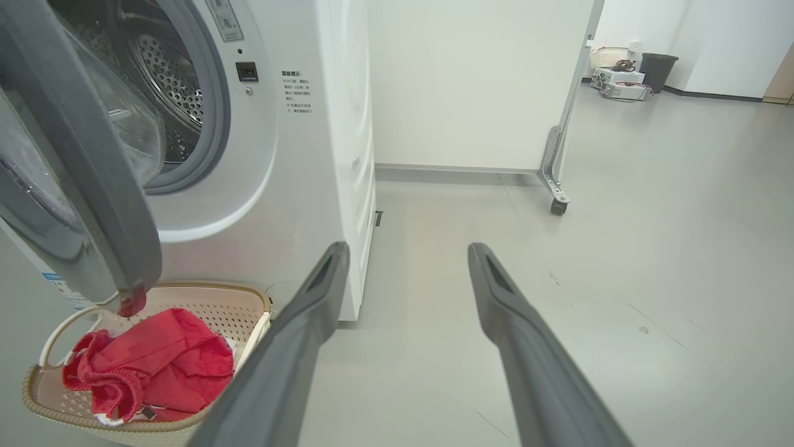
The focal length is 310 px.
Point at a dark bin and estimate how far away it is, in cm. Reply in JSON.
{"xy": [657, 64], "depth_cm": 213.6}
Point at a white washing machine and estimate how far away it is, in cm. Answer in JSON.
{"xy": [298, 156], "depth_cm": 35.5}
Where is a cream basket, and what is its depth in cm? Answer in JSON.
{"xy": [248, 304], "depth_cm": 47.3}
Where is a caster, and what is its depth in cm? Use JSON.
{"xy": [558, 205], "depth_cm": 86.8}
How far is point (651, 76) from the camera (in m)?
2.19
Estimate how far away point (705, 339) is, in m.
0.53
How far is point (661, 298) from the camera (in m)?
0.61
